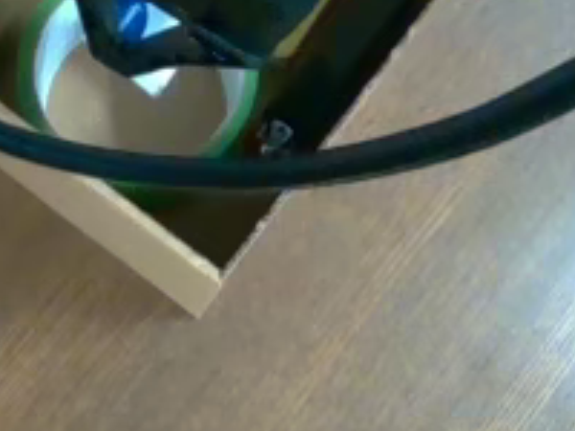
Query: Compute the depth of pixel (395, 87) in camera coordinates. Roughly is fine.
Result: 41 cm
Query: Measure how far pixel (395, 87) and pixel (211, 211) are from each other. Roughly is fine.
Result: 10 cm
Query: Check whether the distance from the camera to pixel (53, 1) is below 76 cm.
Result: yes
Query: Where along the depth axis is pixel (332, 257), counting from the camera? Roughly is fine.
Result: 39 cm
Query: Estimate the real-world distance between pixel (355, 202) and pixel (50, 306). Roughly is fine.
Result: 13 cm
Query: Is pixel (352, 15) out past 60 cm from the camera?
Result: no
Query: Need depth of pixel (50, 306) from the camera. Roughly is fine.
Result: 37 cm
